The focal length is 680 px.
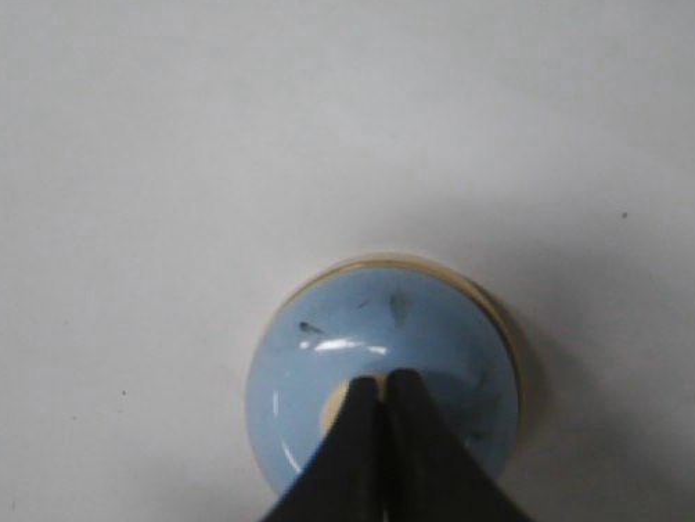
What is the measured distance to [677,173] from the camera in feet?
0.524

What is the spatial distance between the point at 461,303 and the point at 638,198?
56 millimetres

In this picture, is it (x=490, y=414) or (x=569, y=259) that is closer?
(x=490, y=414)

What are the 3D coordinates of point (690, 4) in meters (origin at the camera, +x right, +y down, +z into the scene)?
(0.082, -0.061, 0.158)

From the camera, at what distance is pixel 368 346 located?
0.432ft

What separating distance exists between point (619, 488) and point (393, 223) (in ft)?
0.274

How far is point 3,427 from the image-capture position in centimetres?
18.2

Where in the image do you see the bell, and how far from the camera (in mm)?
[384,342], 132 mm

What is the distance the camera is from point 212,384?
0.573 feet

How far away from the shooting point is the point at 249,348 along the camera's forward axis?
173 millimetres

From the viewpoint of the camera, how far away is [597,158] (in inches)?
6.38

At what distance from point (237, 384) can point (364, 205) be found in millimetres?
55

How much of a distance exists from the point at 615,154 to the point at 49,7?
0.147m

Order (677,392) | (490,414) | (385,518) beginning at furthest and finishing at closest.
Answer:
(677,392)
(490,414)
(385,518)

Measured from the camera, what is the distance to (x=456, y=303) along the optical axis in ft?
0.457

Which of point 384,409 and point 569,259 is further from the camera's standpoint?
point 569,259

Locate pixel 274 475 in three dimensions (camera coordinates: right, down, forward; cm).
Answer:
(-1.4, 4.3, 14.0)

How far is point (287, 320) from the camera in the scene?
0.142 meters
